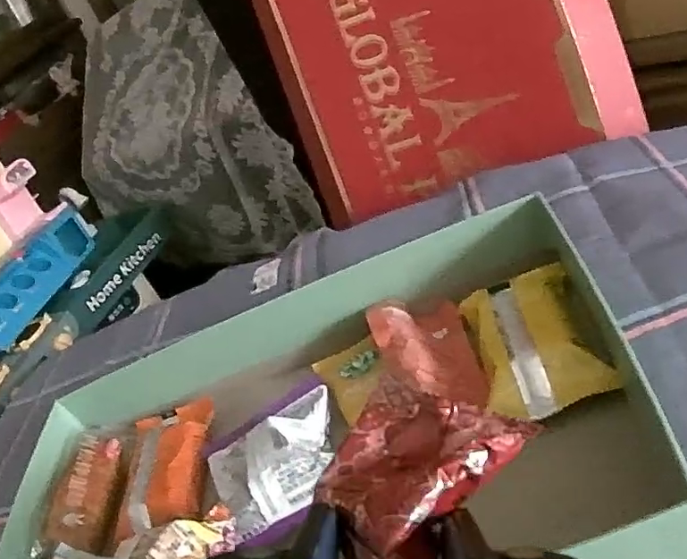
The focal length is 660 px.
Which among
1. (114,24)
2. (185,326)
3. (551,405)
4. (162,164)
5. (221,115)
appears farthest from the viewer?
(114,24)

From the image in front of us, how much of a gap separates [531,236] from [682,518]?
0.771ft

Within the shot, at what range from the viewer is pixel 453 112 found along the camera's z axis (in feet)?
2.061

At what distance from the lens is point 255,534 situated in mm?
323

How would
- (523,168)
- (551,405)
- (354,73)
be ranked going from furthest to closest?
(354,73)
(523,168)
(551,405)

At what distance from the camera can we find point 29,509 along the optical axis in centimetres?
39.7

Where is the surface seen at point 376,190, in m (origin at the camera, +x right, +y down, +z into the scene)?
(0.033, -0.092, 0.682)

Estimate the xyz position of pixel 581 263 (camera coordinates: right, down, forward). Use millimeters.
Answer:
(118, -10, 317)

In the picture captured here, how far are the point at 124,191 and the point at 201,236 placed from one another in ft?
0.597

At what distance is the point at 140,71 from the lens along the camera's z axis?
46.25 inches

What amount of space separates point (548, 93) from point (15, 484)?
605 mm

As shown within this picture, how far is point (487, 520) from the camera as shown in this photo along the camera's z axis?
0.286 meters

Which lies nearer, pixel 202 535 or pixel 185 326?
pixel 202 535

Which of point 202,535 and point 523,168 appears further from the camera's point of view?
point 523,168

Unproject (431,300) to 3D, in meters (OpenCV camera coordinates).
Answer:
(0.056, 0.013, 0.423)

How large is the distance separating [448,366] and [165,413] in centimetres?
21.4

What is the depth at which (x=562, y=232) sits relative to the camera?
347 millimetres

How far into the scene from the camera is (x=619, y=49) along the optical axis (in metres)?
0.567

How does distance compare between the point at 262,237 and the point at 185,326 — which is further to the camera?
the point at 262,237

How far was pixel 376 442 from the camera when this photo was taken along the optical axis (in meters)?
0.154

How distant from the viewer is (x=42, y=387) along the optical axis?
0.662m

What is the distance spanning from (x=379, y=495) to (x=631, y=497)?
171 mm

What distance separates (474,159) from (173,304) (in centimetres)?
32.7
